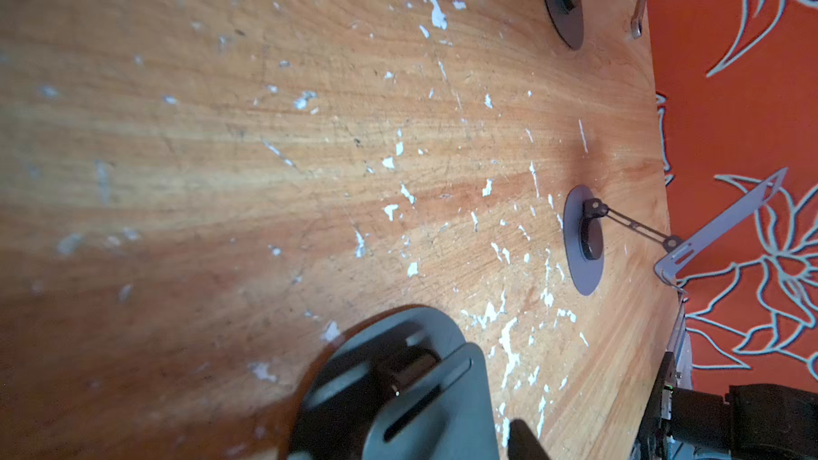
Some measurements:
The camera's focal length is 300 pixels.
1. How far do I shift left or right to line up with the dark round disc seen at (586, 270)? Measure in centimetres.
right: 12.0 cm
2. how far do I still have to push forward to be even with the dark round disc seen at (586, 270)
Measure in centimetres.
approx. 15.6 cm
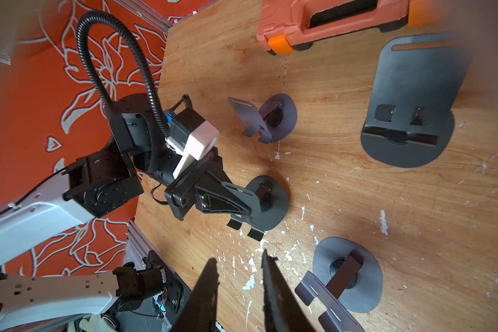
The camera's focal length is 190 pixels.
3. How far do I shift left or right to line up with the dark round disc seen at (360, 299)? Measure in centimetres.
right: 15.5 cm
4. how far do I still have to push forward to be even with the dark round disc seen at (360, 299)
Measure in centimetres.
approx. 8.0 cm
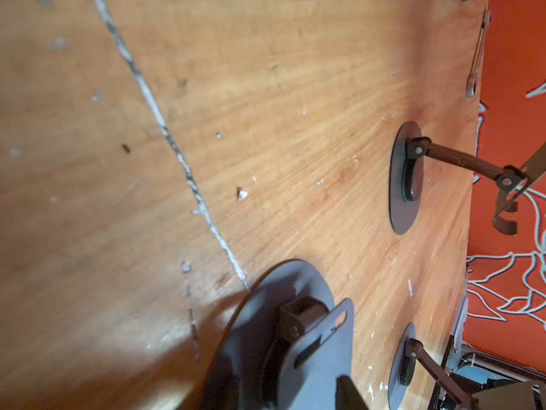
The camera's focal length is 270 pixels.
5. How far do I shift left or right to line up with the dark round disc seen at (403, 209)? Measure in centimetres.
right: 9.4 cm
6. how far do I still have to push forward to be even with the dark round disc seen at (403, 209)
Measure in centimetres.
approx. 14.5 cm
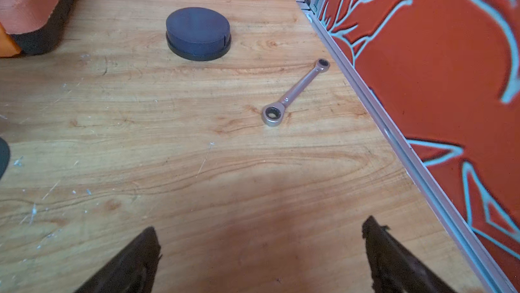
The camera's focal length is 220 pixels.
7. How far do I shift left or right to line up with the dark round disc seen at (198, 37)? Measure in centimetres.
left: 7.9 cm
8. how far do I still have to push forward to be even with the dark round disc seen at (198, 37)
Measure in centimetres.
approx. 21.0 cm
